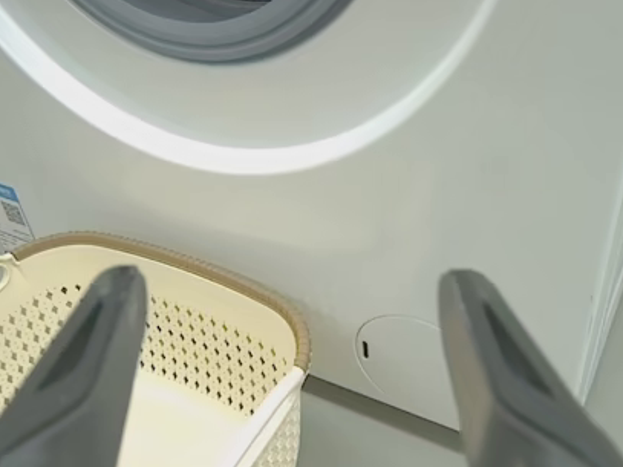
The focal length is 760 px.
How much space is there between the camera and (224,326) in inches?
22.33

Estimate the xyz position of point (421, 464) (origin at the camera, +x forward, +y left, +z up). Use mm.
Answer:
(581, -82, -174)

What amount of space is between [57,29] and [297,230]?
225 millimetres

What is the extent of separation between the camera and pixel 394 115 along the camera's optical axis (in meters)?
0.430

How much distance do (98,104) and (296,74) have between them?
0.568 feet

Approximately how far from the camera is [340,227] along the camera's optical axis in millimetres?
499

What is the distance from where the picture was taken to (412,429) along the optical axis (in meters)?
0.605

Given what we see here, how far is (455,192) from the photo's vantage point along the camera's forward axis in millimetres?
439

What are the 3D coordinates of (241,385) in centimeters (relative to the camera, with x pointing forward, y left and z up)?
(59.2, 5.6, -11.8)

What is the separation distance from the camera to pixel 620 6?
339mm

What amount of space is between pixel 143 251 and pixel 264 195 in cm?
12.2

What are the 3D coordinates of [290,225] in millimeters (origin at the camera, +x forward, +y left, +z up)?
(520, 16, 6)

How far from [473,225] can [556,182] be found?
59mm

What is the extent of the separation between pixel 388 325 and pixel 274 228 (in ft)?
0.341

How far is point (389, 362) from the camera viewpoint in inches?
21.99

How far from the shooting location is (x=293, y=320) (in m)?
0.507

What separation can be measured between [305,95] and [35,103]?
0.746 feet

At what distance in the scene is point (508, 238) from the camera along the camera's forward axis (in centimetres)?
44.1
